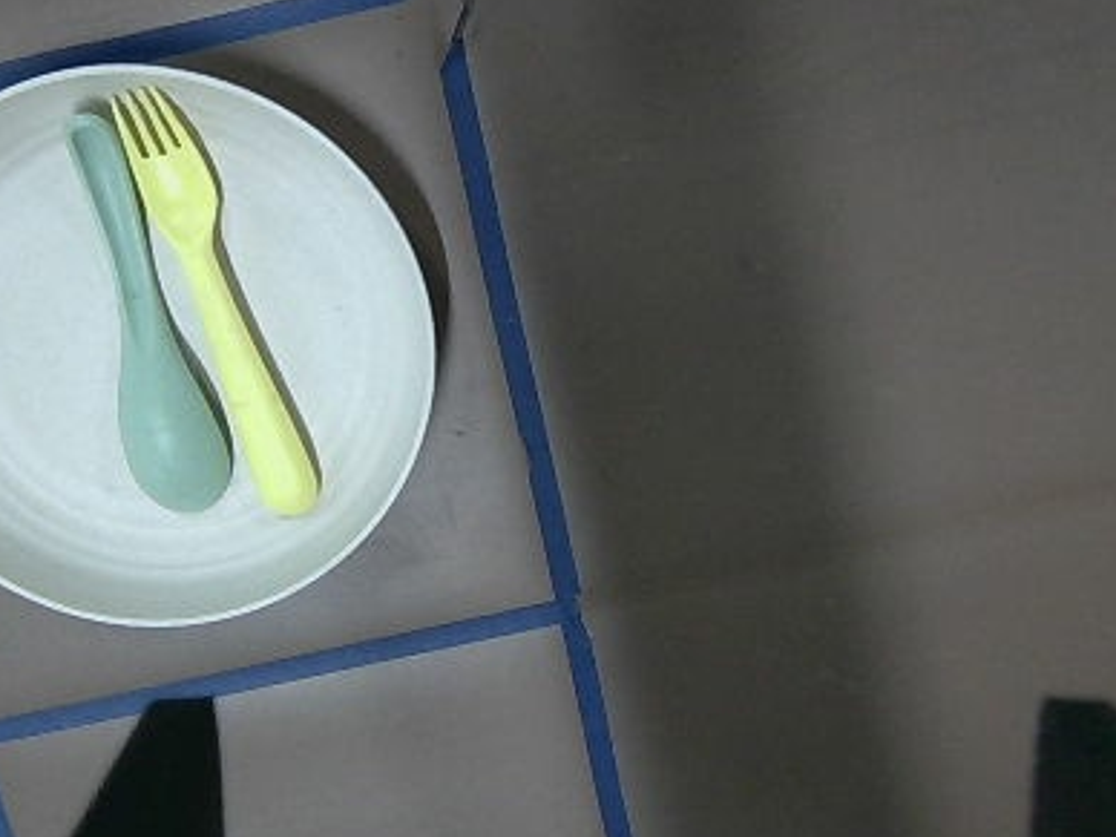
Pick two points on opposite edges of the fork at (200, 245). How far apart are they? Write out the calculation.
True size ≈ 16.2 cm
Edge pixels: (141, 90), (302, 509)
Size in the image = sqrt((302 - 141)^2 + (509 - 90)^2) = 449 px
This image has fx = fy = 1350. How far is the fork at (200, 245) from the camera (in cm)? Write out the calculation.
Depth = focal length * true size / size in the image = 1350 * 16.2 / 449 = 48.7 cm
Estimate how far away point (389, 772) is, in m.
0.541
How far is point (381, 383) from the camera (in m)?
0.499
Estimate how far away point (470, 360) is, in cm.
50.1
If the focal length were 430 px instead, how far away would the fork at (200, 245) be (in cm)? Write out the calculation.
Depth = focal length * true size / size in the image = 430 * 16.2 / 449 = 15.5 cm
